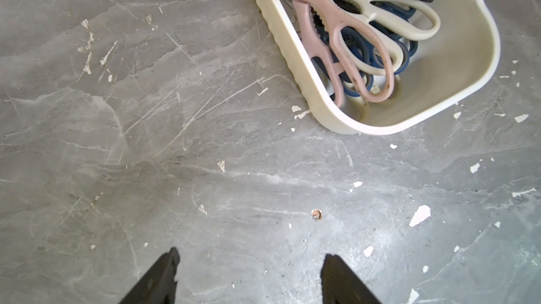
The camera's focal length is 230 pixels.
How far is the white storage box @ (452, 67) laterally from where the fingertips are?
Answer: 18.8 cm right
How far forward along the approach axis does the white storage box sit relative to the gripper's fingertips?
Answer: ~15.2 cm
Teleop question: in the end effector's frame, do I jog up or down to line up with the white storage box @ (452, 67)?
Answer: up
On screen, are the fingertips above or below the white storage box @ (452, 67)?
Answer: below
